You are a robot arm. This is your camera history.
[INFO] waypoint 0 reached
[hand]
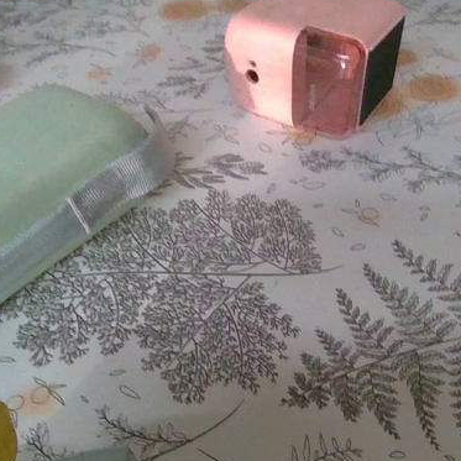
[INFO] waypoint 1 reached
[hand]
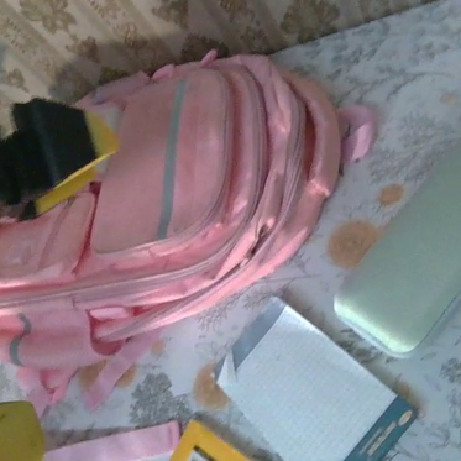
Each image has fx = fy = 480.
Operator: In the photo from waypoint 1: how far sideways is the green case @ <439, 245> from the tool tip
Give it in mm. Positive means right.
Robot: +136
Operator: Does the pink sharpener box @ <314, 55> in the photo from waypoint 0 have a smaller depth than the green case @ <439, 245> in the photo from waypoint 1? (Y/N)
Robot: Y
